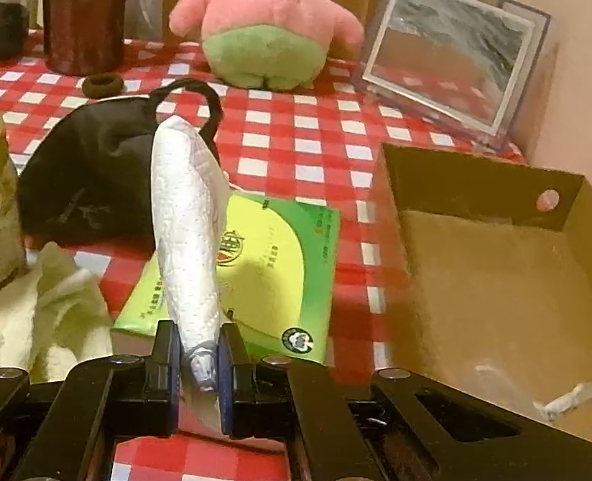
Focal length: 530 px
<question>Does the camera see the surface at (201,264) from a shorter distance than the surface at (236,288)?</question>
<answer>Yes.</answer>
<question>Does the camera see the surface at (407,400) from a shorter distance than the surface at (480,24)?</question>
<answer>Yes.</answer>
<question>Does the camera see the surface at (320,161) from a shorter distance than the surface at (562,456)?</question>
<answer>No.</answer>
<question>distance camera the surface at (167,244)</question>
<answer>Around 15.2 cm.</answer>
